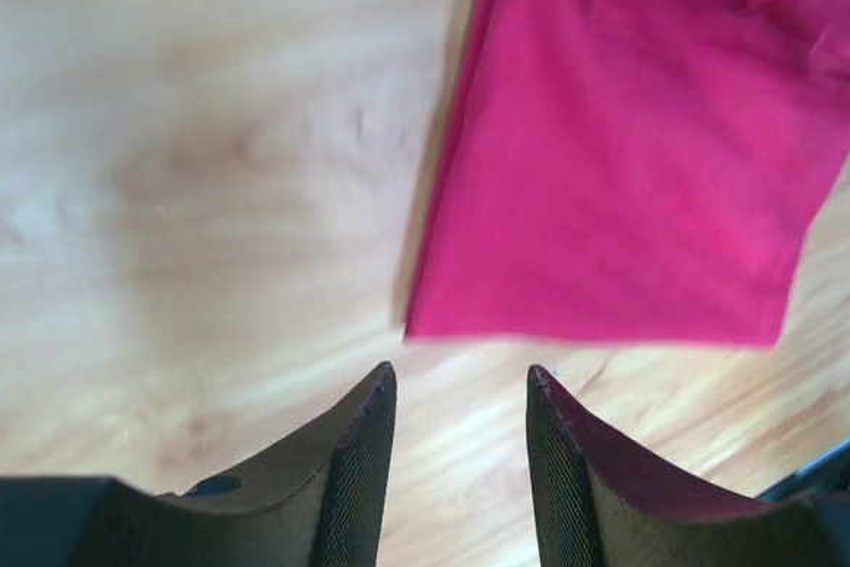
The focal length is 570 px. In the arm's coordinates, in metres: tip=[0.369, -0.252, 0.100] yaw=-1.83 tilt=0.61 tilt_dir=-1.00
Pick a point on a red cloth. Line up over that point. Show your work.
Red cloth: pixel (660, 103)
Going straight down, the gripper lands at: (364, 269)
Error right in the picture ≈ 0.134 m
Error up in the picture ≈ 0.058 m
Picture right, in the arm's axes = (cos(yaw), sin(yaw)) = (cos(-1.83), sin(-1.83)) = (-0.256, -0.967)
Picture up, in the arm's axes = (-sin(yaw), cos(yaw)) = (0.967, -0.256)
Move = error right × picture right + error up × picture up = 0.134 × (-0.256, -0.967) + 0.058 × (0.967, -0.256) = (0.022, -0.144) m
Goal = tip + move = (0.369, -0.252) + (0.022, -0.144) = (0.391, -0.396) m
Length of the move = √(0.022² + (-0.144)²) = 0.146 m
Lined up to begin with (within 0.02 m)? 0.146 ≥ 0.02, so no
